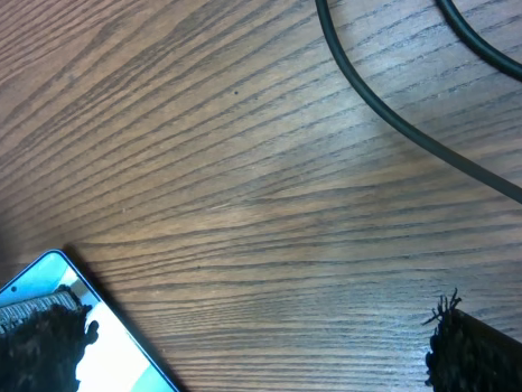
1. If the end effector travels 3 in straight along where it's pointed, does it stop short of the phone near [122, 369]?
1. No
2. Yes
2
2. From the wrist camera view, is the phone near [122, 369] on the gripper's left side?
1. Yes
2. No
1
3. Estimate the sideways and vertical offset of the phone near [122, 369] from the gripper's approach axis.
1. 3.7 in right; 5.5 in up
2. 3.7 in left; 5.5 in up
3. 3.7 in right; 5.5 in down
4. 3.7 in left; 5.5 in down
4
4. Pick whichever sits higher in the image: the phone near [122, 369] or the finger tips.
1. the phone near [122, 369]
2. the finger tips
2
